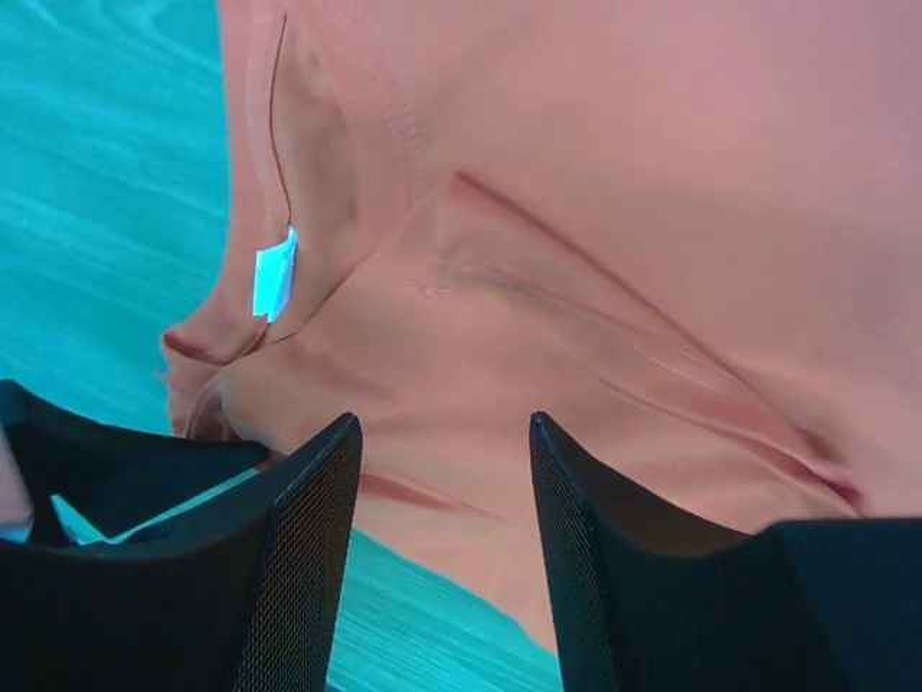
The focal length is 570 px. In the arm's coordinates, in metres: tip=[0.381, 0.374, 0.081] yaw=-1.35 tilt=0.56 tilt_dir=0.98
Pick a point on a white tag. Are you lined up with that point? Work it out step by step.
White tag: pixel (274, 274)
Spot straight below the gripper: (512, 335)
Offset right in the image ≈ -0.089 m
Offset up in the image ≈ 0.015 m
Image right, in the arm's axes = (cos(yaw), sin(yaw)) = (cos(-1.35), sin(-1.35)) = (0.219, -0.976)
Image up, in the arm's axes = (-sin(yaw), cos(yaw)) = (0.976, 0.219)
Move = offset right · image right + offset up · image up = -0.089 · (0.219, -0.976) + 0.015 · (0.976, 0.219) = (-0.005, 0.090) m
Target = tip + move = (0.381, 0.374) + (-0.005, 0.090) = (0.376, 0.464) m
Length of the move = √((-0.005)² + 0.090²) = 0.090 m
Lined up (within 0.02 m)? 0.090 ≥ 0.02, so no
